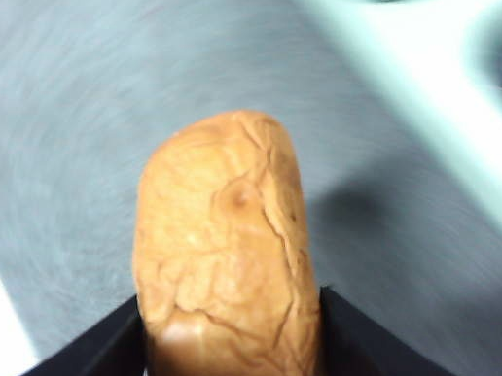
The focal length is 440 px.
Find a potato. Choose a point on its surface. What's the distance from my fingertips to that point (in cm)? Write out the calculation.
Where the fingertips would meet: at (236, 304), depth ≈ 12.3 cm
Potato: at (229, 296), depth ≈ 9.9 cm
Ahead = object depth - fingertip depth = 9.9 - 12.3 = -2.4 cm
Right of the fingertips ≈ -0.2 cm
Down from the fingertips ≈ -0.8 cm
Total distance = √(ahead² + right² + down²) = √((-2.4)² + (-0.2)² + (-0.8)²) = 2.5 cm
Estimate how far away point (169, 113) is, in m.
0.24
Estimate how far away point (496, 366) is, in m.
0.18
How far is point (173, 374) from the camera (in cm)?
10.0
